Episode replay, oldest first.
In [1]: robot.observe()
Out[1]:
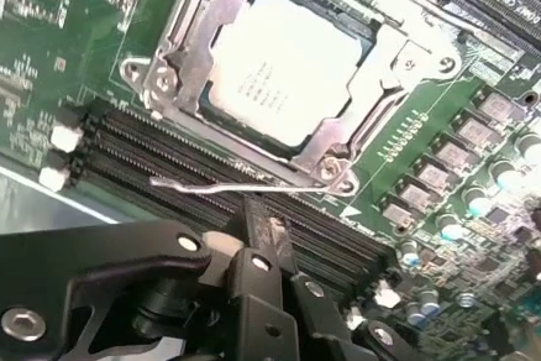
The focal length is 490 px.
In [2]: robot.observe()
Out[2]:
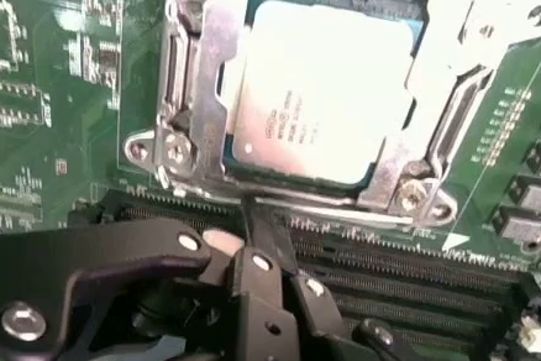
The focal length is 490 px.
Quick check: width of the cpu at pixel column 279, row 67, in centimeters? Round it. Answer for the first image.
roughly 5cm
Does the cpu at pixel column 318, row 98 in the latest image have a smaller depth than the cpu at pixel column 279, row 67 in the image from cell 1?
yes
